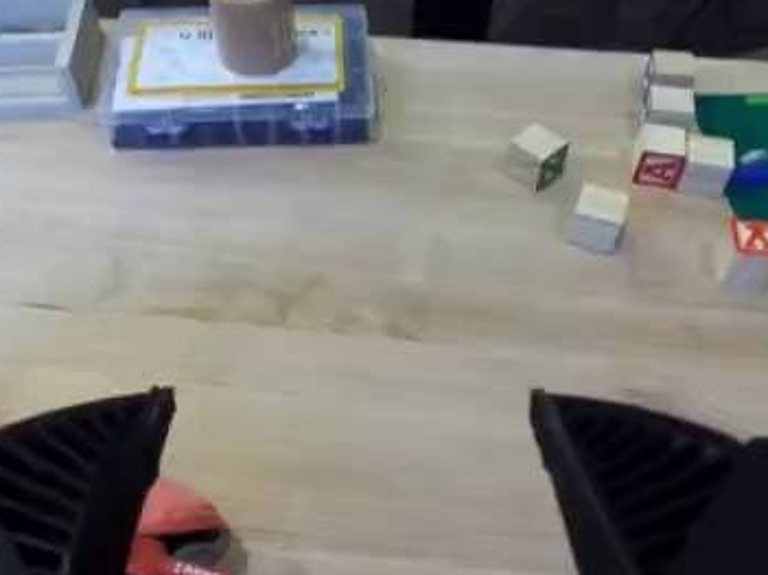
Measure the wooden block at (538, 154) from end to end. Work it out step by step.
Actual span ≈ 3.9 cm
Edge pixels: (519, 183), (552, 134)
Span in the image = √((552 - 519)² + (183 - 134)²) = 59 px
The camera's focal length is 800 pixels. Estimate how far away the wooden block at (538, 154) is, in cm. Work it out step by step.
Distance = focal length × actual span / span in the image = 800 × 3.9 / 59 = 52.9 cm
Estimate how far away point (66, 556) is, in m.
0.125
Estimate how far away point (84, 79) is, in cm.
62.3
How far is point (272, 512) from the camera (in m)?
0.424
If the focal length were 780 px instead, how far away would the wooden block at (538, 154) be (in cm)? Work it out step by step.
Distance = focal length × actual span / span in the image = 780 × 3.9 / 59 = 51.6 cm
